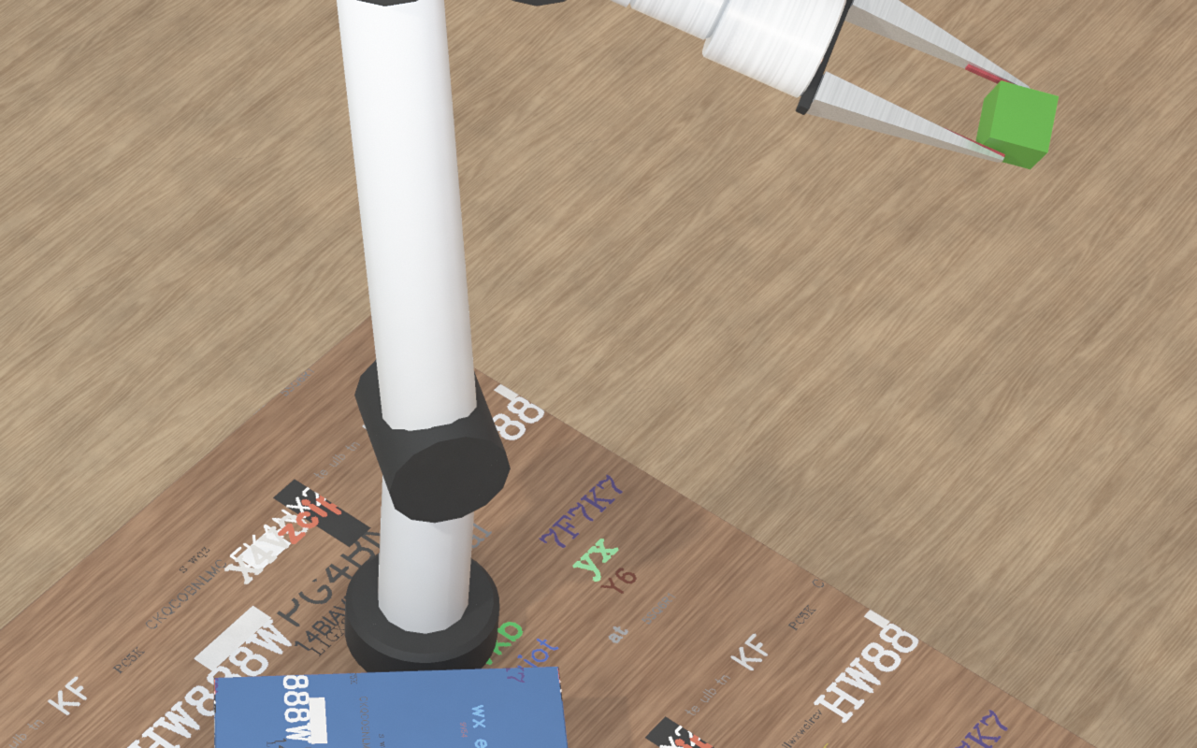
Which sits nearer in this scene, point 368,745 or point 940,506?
point 368,745

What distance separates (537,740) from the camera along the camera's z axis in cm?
212.2

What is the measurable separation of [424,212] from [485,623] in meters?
0.36

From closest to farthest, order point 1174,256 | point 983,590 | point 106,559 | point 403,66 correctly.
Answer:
point 403,66, point 106,559, point 983,590, point 1174,256

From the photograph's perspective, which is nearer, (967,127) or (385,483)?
(385,483)

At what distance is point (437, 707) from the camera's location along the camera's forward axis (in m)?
2.13

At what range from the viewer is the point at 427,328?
6.630 ft

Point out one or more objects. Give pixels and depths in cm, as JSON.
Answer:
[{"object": "block", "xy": [1017, 123], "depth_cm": 207.1}]

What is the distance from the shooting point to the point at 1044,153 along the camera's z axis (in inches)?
81.63

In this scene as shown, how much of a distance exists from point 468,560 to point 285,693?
0.15 meters

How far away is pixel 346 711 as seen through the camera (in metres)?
2.13

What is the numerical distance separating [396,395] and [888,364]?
1.34 m

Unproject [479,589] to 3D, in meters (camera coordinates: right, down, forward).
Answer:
(-0.074, 0.133, 2.246)

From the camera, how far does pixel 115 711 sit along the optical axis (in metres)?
2.21

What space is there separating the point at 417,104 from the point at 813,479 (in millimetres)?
1408

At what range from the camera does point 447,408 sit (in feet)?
6.81

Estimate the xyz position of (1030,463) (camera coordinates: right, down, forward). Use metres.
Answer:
(0.389, 0.081, 3.284)

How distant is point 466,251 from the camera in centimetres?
341.9
